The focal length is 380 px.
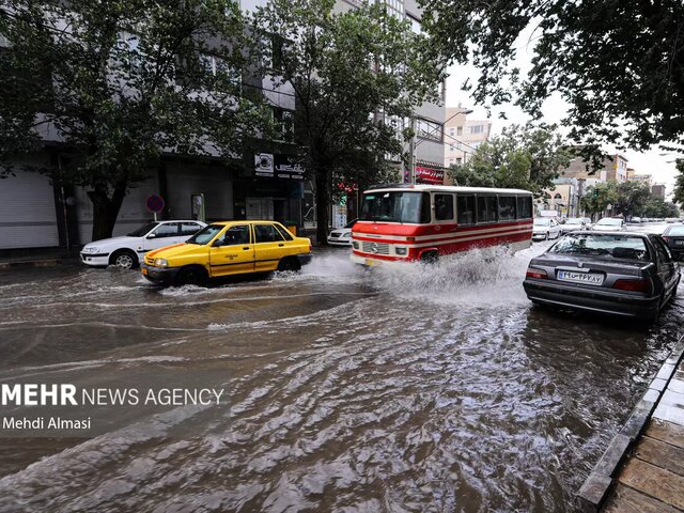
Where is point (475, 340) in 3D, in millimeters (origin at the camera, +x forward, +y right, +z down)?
(5567, 1954, 1230)

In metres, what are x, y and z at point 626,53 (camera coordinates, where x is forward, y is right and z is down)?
(7.51, 5.67, -4.03)

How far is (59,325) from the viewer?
6218 mm

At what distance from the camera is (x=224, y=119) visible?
1347 cm

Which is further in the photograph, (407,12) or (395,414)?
(407,12)

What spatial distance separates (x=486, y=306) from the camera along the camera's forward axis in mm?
7483

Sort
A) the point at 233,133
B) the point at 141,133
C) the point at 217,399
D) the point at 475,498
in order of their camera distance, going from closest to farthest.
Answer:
the point at 475,498 → the point at 217,399 → the point at 141,133 → the point at 233,133

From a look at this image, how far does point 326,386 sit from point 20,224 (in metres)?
16.6

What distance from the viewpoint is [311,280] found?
998cm

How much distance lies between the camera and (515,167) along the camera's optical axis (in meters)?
31.5

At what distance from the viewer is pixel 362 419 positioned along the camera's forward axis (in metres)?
3.50

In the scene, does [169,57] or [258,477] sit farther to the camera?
[169,57]

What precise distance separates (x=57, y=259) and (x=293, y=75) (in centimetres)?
1169

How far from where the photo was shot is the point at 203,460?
293 cm

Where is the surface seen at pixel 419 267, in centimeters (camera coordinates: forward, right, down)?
(892, 182, 26)

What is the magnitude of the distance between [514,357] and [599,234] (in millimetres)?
3354

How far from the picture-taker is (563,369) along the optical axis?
461cm

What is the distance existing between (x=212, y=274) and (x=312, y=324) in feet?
12.2

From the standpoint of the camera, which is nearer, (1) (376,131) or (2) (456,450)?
(2) (456,450)

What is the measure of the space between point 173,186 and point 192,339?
14815 millimetres

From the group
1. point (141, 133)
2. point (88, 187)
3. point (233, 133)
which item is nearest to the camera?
point (141, 133)

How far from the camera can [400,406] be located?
371cm

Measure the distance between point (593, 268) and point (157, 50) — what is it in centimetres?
1393
